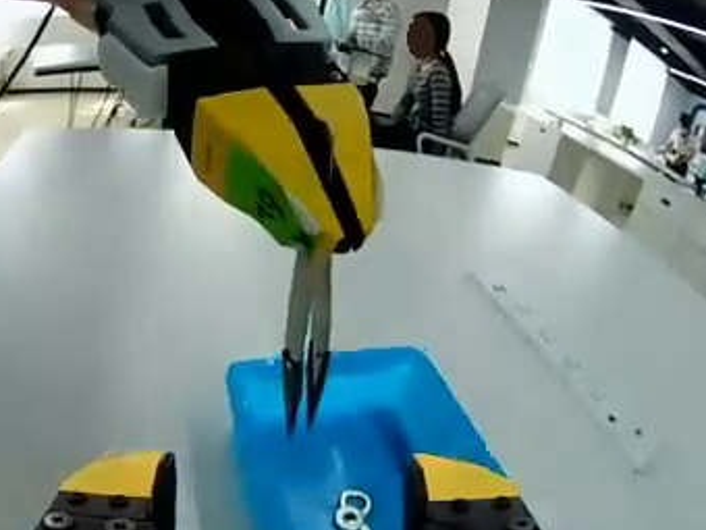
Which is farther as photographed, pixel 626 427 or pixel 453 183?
pixel 453 183

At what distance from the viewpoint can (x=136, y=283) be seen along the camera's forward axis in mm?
330

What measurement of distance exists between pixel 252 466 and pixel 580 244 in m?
0.695

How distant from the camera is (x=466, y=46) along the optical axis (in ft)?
12.733

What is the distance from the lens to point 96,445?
0.199 meters

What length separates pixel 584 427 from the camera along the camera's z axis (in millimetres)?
315

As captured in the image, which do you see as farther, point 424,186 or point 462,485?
point 424,186

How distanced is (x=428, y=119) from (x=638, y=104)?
15.713 ft

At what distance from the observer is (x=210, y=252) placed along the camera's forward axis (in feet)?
1.309

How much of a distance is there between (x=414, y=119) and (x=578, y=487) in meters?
2.153

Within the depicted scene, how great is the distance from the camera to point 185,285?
34.6cm

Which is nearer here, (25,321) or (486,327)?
(25,321)

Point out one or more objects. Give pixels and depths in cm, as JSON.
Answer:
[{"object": "white power strip", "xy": [561, 356], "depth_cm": 39.5}, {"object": "blue container", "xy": [405, 400], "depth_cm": 27.1}]

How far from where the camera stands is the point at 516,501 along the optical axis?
0.265 feet

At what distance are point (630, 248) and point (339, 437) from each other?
819mm

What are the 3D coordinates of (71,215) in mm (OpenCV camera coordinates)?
(-294, -53, 392)

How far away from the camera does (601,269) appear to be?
632 millimetres

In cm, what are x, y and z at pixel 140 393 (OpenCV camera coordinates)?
(-13.0, 8.1, 24.1)
